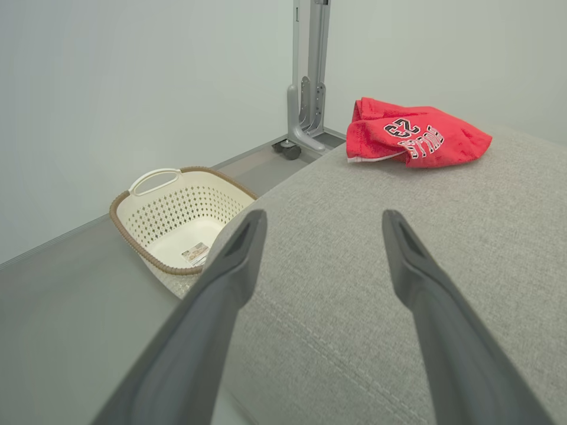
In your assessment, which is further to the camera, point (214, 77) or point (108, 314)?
point (214, 77)

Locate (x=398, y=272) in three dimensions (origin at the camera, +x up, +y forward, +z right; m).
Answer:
(-0.018, 0.082, 0.034)

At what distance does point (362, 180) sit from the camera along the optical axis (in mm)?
321

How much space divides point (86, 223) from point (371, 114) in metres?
0.678

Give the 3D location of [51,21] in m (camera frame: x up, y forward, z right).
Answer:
(0.324, 0.494, -0.394)

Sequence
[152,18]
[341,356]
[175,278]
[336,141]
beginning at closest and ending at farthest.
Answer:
[341,356] < [175,278] < [152,18] < [336,141]

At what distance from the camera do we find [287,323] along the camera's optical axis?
231 millimetres

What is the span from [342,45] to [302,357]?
956 millimetres

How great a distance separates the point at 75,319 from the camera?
58.7 centimetres

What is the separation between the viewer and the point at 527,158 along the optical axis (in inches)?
13.43

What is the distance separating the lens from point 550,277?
205 mm

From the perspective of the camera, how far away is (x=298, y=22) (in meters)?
0.838

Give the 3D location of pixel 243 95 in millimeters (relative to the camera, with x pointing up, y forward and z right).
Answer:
(337, 829, -115)

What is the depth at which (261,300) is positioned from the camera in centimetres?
24.7

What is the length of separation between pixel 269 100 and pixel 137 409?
36.94 inches

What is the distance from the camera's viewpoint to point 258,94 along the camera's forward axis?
86.6 centimetres

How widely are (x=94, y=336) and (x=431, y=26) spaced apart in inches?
40.75

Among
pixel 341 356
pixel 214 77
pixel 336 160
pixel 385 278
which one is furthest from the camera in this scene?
pixel 214 77

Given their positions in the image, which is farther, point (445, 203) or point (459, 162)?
point (459, 162)

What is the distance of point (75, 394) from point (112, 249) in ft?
1.054

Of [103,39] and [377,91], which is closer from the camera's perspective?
[103,39]

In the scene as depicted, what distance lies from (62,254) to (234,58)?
0.634 meters

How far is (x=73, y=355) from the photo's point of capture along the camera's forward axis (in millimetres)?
536
